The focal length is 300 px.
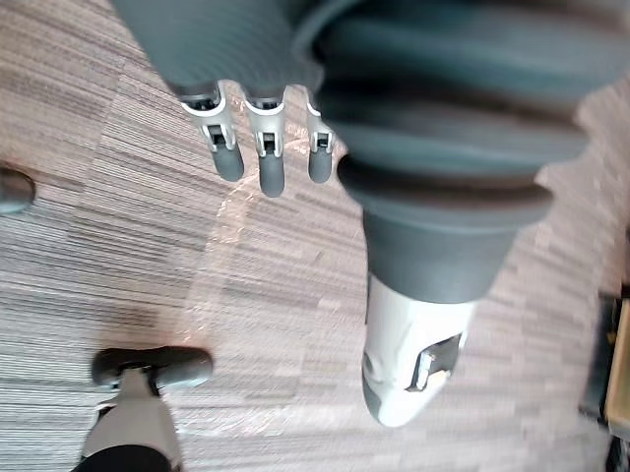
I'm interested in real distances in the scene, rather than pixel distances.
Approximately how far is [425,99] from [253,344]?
0.634 meters

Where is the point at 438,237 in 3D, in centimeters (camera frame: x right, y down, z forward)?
(2.5, -0.1, 6.4)

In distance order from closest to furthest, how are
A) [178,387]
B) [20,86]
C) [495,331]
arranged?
[20,86] → [178,387] → [495,331]

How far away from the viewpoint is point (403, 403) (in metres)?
0.119

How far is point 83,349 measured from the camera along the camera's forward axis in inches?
19.79

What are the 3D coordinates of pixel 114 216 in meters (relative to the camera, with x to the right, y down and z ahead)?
(-0.348, -0.044, 0.501)

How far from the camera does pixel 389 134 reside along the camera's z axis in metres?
0.053

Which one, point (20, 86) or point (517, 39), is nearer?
point (517, 39)

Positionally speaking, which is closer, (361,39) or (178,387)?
(361,39)

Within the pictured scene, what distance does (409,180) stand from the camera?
0.195 ft

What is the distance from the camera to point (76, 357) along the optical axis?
49.8 centimetres

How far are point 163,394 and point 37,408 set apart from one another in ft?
0.604

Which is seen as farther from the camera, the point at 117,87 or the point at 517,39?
the point at 117,87

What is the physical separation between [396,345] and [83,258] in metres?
0.574

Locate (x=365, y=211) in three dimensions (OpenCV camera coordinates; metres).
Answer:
(0.011, -0.008, 0.077)

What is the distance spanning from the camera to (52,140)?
1.488 ft

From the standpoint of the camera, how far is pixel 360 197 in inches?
2.65

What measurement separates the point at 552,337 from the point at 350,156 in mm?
1560

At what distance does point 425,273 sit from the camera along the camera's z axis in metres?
0.071

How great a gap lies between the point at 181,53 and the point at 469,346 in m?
1.085

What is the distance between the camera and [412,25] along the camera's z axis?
0.145 feet

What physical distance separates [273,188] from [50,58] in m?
0.512

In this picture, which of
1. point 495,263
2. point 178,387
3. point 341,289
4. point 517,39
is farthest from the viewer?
point 341,289
